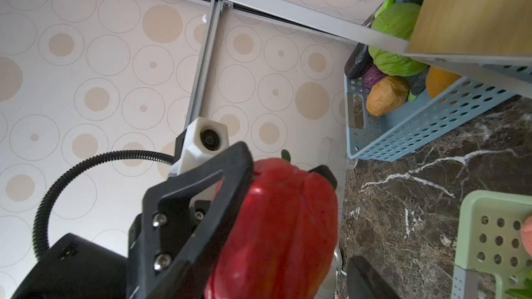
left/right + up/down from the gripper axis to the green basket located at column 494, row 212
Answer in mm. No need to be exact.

right: 196 mm / down: 62 mm

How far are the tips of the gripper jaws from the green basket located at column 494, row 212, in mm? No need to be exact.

225 mm

